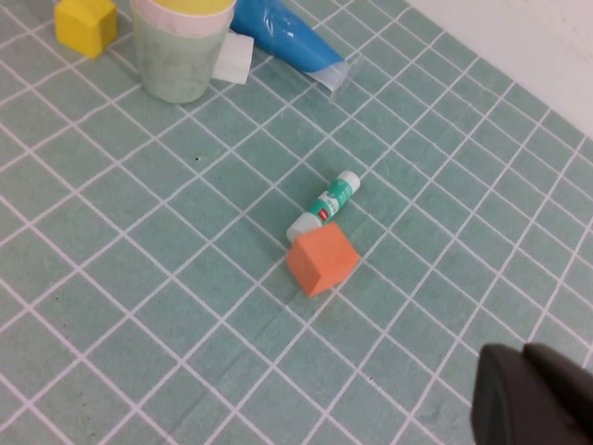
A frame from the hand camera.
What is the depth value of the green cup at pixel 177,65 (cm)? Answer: roughly 44.5 cm
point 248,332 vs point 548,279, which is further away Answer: point 548,279
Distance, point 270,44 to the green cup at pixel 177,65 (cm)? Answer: roughly 11.6 cm
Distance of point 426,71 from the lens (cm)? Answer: roughly 61.3 cm
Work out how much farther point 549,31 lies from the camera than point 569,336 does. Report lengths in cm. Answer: roughly 11.1 cm
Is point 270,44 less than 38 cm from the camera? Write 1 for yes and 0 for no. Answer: 0
